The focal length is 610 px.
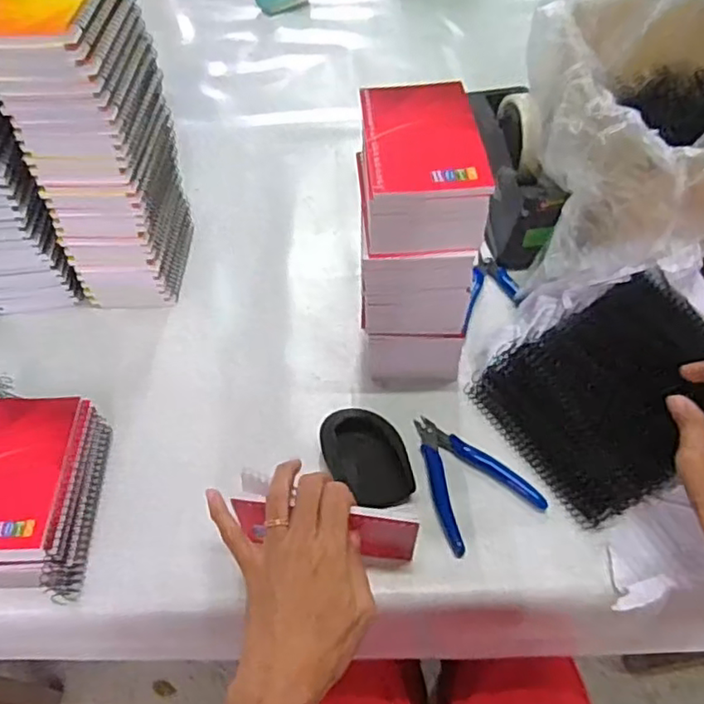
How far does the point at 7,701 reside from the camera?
0.974 meters

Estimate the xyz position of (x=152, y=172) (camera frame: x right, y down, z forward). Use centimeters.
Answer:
(-18.9, -16.8, 56.9)

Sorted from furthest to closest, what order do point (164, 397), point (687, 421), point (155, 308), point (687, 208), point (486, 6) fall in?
point (486, 6) → point (155, 308) → point (164, 397) → point (687, 208) → point (687, 421)

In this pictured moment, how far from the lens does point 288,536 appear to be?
1.307 feet

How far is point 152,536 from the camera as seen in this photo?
1.605ft

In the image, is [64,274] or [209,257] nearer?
[64,274]

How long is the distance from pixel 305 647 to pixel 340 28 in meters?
0.925

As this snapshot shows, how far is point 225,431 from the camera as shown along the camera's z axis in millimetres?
552

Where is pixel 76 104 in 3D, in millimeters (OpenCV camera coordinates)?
(-213, -191, 466)

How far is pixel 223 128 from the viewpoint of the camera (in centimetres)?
84.3

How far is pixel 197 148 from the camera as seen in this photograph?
2.657 feet

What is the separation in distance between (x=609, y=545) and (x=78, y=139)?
20.84 inches

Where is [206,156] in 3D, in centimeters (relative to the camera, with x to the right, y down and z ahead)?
(-19.1, -25.4, 79.7)

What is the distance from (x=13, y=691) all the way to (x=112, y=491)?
0.758 m

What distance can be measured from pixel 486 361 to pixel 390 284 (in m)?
0.143

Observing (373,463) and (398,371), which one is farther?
(398,371)

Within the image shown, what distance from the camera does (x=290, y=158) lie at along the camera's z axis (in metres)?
0.792

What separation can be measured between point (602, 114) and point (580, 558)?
0.358m

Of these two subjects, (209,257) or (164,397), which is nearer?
(164,397)

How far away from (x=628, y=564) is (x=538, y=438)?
11.4 cm

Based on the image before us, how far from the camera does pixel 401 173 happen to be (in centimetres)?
42.6

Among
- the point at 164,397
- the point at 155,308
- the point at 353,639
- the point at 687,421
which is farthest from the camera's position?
the point at 155,308

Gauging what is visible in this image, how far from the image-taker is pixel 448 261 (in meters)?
0.453
